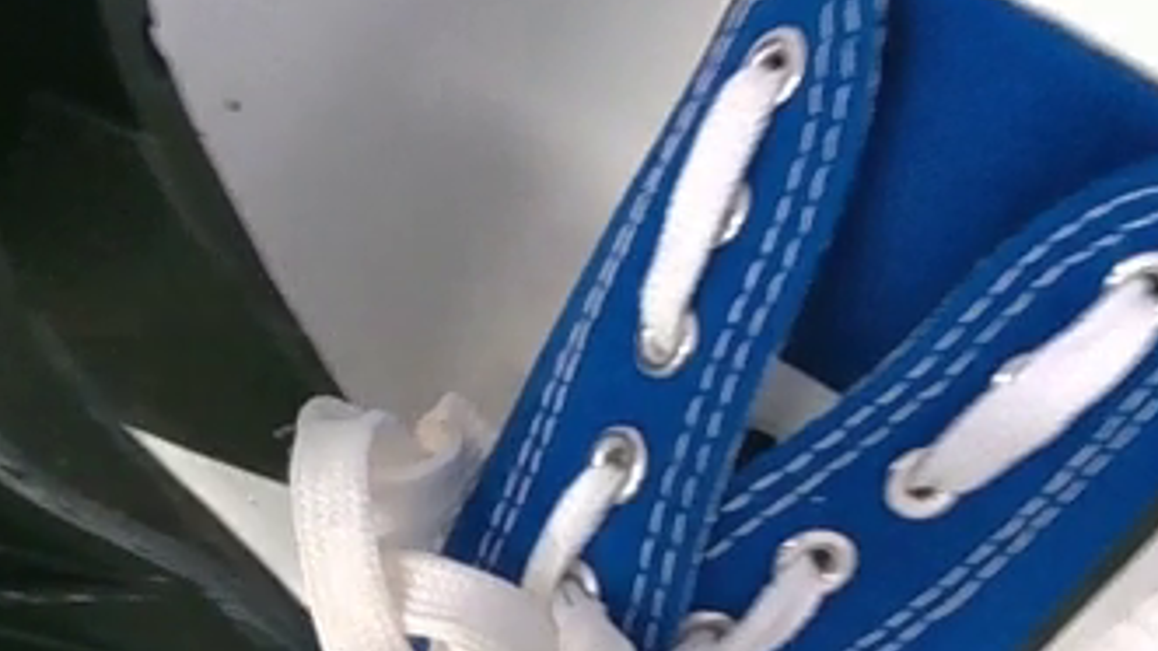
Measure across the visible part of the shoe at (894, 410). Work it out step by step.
Actual size ≈ 7.8 cm
Edges: (629, 194), (1106, 583)
Size in the image = √((1106 - 629)² + (583 - 194)²) = 616 px
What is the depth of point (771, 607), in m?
0.183
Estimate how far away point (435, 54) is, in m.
0.243
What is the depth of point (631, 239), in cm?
18.9
